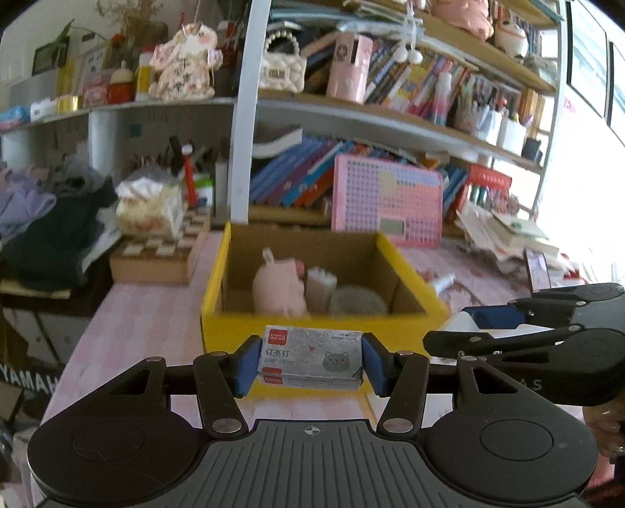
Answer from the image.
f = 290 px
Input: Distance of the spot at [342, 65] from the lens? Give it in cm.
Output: Around 51.5 cm.
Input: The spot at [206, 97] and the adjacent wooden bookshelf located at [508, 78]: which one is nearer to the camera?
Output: The spot at [206, 97] is closer to the camera.
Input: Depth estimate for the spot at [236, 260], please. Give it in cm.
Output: Roughly 43.0 cm.
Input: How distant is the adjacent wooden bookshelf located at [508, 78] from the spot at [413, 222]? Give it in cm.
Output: About 62.1 cm apart.
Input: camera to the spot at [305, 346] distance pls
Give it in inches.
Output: Around 5.6 in.
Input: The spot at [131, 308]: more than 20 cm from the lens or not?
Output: yep
